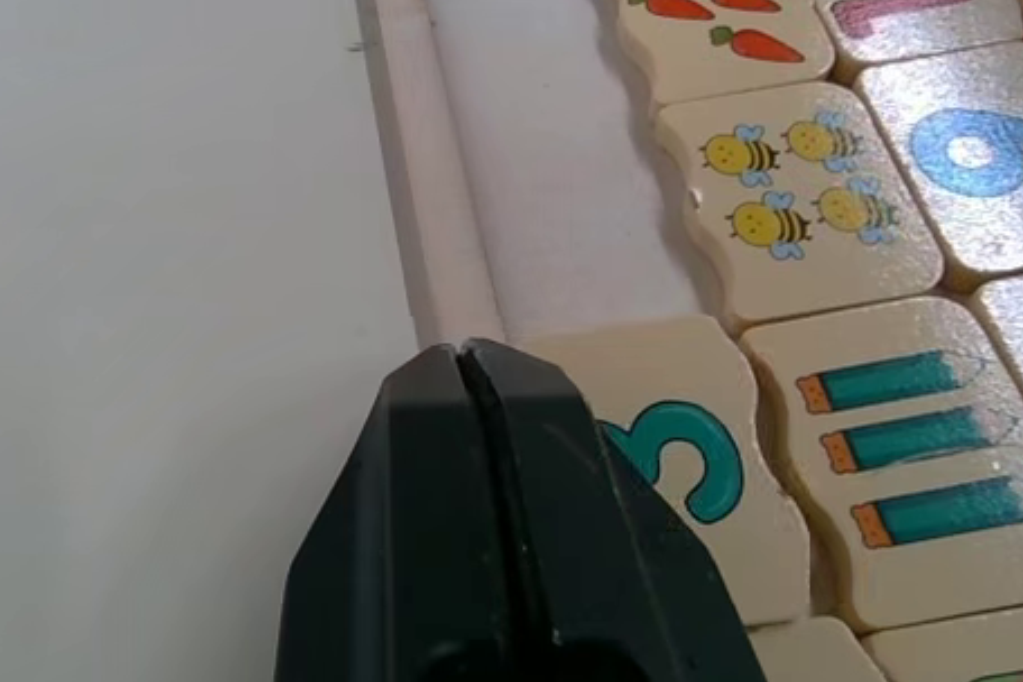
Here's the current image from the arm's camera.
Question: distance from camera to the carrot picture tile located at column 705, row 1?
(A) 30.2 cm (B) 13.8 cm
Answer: B

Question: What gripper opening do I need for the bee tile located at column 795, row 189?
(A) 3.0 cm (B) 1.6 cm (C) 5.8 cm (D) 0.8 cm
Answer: A

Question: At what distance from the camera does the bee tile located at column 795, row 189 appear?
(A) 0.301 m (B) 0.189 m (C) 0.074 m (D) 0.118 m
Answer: D

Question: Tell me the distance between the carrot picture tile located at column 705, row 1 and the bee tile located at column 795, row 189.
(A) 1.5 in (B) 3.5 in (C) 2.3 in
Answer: A

